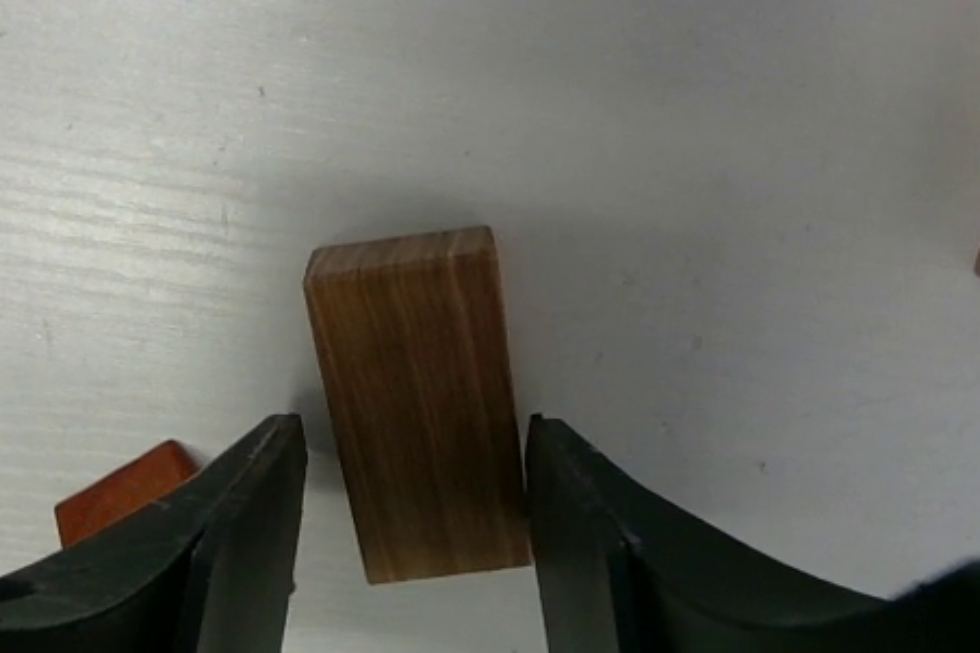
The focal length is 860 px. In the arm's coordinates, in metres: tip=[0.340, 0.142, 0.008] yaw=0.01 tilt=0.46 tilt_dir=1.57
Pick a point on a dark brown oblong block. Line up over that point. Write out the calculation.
Dark brown oblong block: pixel (408, 352)
Where the gripper would land: (411, 434)
Error right in the picture ~ 0.000 m
Error up in the picture ~ 0.021 m
Picture right, in the arm's axes = (cos(yaw), sin(yaw)) = (cos(0.01), sin(0.01)) = (1.000, 0.010)
Picture up, in the arm's axes = (-sin(yaw), cos(yaw)) = (-0.010, 1.000)
Move = error right * picture right + error up * picture up = 0.000 * (1.000, 0.010) + 0.021 * (-0.010, 1.000) = (0.000, 0.021) m
Target = tip + move = (0.340, 0.142) + (0.000, 0.021) = (0.340, 0.163) m
Distance to move = sqrt(0.000**2 + 0.021**2) = 0.021 m
Lined up before the move (within 0.02 m)? 0.021 >= 0.02, so no
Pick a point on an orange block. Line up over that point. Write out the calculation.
Orange block: pixel (126, 489)
Where the gripper would land: (411, 434)
Error right in the picture ~ -0.052 m
Error up in the picture ~ -0.011 m
Picture right, in the arm's axes = (cos(yaw), sin(yaw)) = (cos(0.01), sin(0.01)) = (1.000, 0.010)
Picture up, in the arm's axes = (-sin(yaw), cos(yaw)) = (-0.010, 1.000)
Move = error right * picture right + error up * picture up = -0.052 * (1.000, 0.010) + (-0.011) * (-0.010, 1.000) = (-0.052, -0.012) m
Target = tip + move = (0.340, 0.142) + (-0.052, -0.012) = (0.288, 0.130) m
Distance to move = sqrt((-0.052)**2 + (-0.012)**2) = 0.053 m
Lined up before the move (within 0.02 m)? 0.053 >= 0.02, so no
